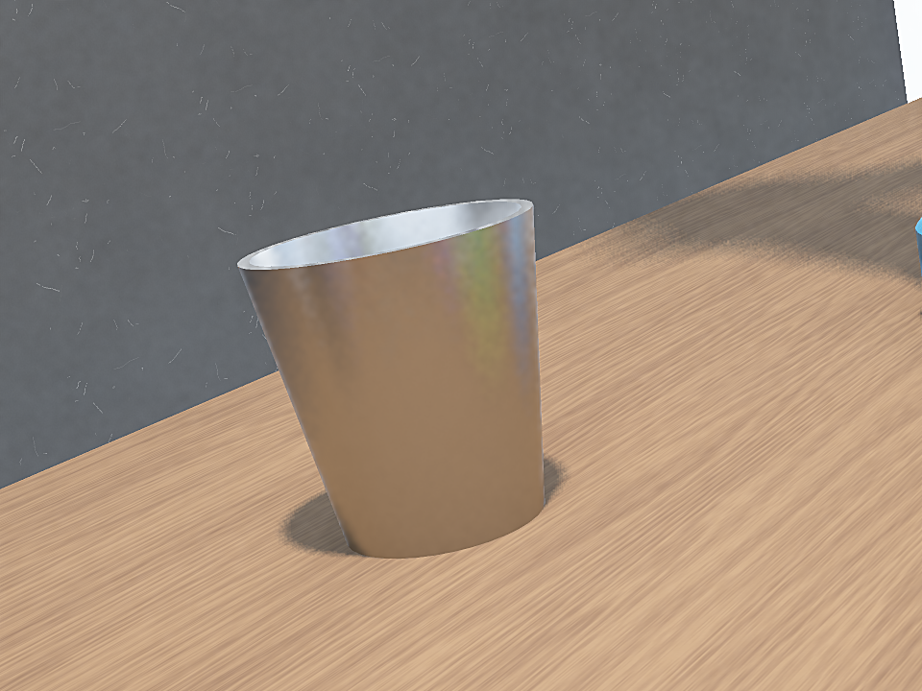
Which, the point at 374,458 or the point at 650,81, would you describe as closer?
the point at 374,458

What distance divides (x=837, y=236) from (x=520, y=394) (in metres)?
0.345

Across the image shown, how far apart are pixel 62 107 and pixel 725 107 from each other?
599 mm

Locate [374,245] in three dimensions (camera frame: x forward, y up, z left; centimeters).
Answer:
(40.6, 2.7, 2.3)

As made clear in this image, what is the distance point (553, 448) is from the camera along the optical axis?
1.414 feet

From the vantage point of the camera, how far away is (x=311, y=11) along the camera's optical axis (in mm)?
776

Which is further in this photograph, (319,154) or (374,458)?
(319,154)

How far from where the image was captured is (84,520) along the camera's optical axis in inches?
17.89

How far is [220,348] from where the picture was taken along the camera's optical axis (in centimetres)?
72.1

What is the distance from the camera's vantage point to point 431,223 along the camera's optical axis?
40.4cm

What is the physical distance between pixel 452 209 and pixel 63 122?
0.311 meters

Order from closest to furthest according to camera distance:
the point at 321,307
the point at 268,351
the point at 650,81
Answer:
the point at 321,307 → the point at 268,351 → the point at 650,81

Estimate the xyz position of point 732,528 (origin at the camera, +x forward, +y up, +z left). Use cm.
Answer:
(34.1, -4.1, -6.1)

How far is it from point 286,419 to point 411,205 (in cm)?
32.2

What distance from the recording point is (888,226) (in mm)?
664

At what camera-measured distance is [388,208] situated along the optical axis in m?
0.819

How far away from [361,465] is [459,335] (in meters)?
0.041

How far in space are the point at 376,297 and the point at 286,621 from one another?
0.248 ft

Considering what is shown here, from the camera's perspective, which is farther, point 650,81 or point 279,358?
point 650,81

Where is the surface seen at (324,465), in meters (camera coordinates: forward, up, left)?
(0.369, -0.030, 0.034)

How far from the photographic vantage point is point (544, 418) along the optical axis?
46.4cm

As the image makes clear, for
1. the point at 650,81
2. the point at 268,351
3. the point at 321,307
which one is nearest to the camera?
the point at 321,307

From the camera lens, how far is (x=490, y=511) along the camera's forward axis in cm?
36.2
